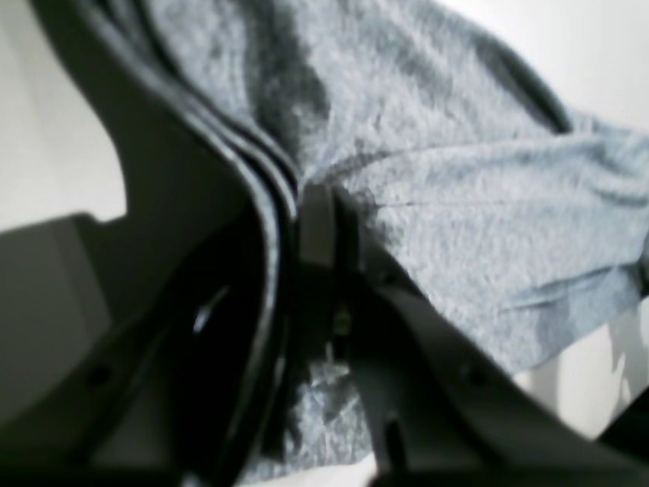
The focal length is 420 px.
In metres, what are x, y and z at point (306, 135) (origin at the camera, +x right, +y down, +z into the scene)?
(-0.005, -0.031, 0.120)

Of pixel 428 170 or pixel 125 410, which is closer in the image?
pixel 125 410

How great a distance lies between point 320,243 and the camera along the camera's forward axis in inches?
3.91

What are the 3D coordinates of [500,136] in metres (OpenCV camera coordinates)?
(0.086, -0.053, 0.212)

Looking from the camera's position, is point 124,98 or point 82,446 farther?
point 124,98

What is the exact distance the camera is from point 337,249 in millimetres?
99

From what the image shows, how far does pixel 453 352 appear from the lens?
7.0 cm

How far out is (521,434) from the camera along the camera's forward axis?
0.183ft

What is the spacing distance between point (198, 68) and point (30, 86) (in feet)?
0.13

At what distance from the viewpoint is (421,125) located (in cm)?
17.1

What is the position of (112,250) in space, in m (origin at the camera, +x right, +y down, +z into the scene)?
(-0.058, 0.002, 0.109)

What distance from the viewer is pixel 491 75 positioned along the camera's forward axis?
20.4 centimetres

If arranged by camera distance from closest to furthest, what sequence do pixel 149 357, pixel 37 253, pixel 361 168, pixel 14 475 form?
1. pixel 14 475
2. pixel 149 357
3. pixel 37 253
4. pixel 361 168

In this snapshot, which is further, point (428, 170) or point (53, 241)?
point (428, 170)

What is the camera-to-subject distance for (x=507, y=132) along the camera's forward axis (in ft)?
0.71

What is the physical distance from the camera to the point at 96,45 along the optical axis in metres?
0.10

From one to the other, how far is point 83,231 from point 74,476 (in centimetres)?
8.2

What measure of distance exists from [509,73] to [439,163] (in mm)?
79

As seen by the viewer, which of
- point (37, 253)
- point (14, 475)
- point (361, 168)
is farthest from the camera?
point (361, 168)

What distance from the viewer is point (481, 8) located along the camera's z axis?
20.6 cm

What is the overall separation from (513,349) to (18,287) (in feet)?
0.80

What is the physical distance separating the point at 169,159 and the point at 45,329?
54 mm

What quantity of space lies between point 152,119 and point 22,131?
0.03m
